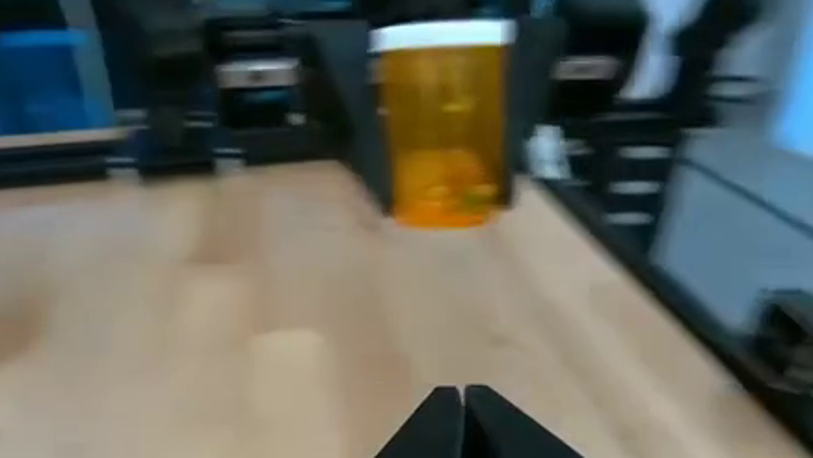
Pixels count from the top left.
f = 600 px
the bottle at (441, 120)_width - 4.2 cm
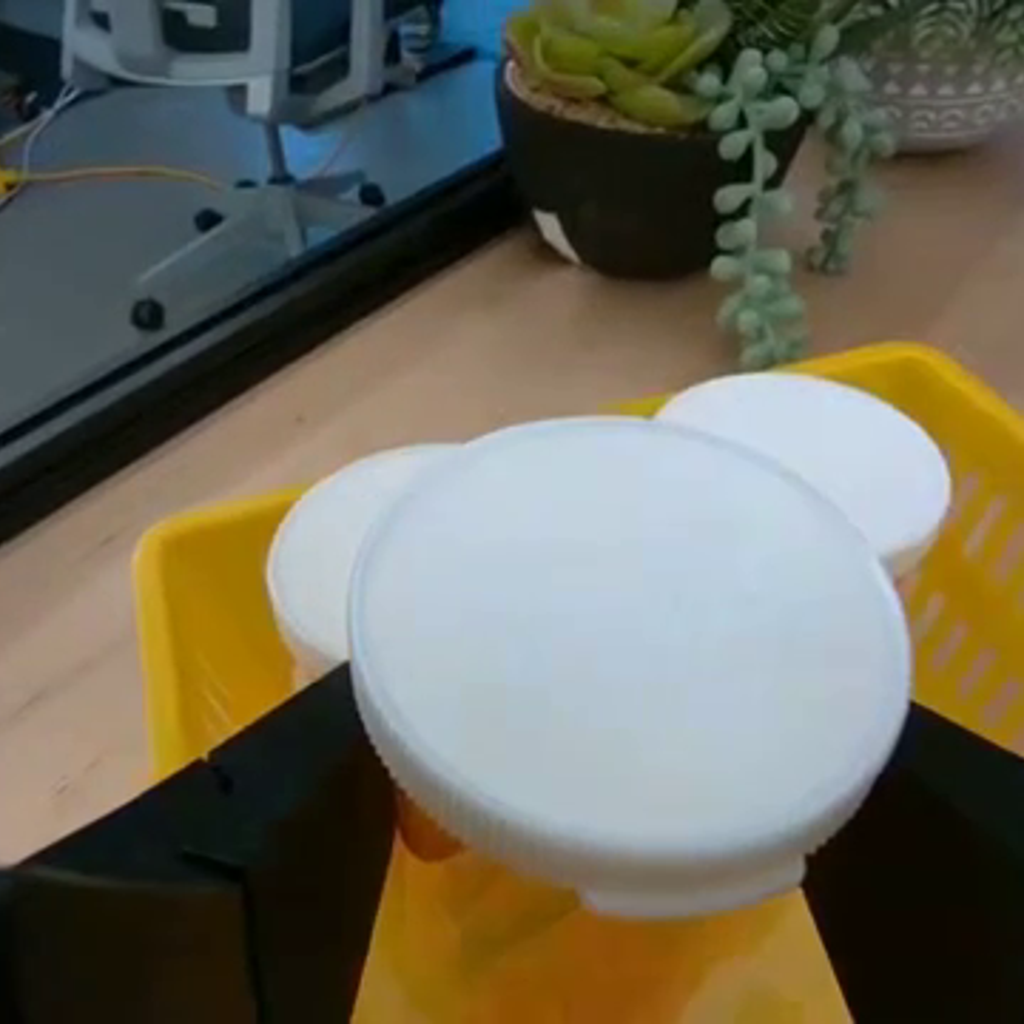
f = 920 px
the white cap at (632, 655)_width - 4.2 cm
